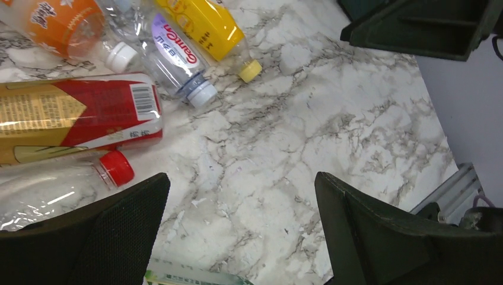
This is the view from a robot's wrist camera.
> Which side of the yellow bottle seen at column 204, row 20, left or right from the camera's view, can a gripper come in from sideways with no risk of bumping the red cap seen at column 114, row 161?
Right.
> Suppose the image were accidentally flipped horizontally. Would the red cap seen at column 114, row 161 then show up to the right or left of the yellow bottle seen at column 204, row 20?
Right.
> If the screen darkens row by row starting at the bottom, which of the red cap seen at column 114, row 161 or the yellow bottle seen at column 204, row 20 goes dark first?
The red cap.
